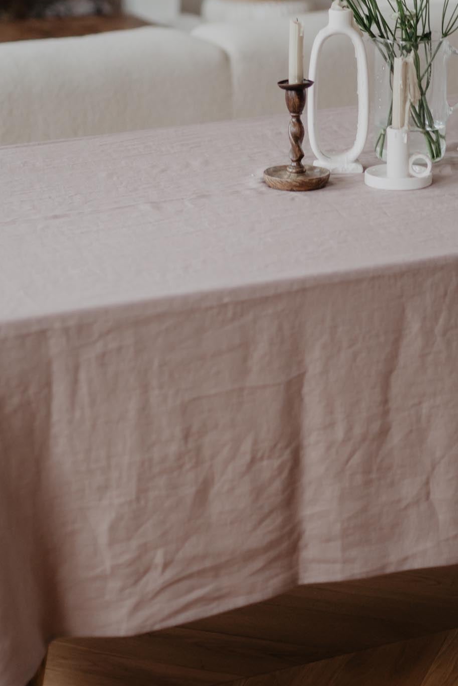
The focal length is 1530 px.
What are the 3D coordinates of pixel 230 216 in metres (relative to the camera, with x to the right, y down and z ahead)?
(0.00, -0.18, 2.15)

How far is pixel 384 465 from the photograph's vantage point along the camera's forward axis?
2.04 metres

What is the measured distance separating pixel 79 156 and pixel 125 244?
1.47 ft

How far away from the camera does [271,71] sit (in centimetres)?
327

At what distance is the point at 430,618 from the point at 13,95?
1.32 meters

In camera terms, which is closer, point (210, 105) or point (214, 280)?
point (214, 280)

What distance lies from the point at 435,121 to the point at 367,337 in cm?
55

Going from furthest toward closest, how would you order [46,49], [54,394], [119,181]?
[46,49] → [119,181] → [54,394]

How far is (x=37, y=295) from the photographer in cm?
184

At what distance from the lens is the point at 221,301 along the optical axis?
1.87 m

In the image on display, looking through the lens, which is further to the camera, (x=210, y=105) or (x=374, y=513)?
(x=210, y=105)

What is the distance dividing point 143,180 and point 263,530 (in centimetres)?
61

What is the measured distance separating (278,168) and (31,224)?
42cm

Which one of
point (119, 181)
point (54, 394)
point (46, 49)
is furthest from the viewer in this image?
point (46, 49)

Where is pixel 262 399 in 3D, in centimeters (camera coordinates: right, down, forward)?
(4, 7, 194)

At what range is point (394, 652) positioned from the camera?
2505mm

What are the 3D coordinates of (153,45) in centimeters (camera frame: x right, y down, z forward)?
(-16, -63, 322)

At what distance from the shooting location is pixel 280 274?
1.91m

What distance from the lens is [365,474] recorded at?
79.9 inches

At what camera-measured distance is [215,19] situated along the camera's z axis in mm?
6124

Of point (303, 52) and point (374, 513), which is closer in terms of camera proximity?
point (374, 513)

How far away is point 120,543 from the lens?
1.93m

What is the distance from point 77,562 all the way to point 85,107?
1.45 metres
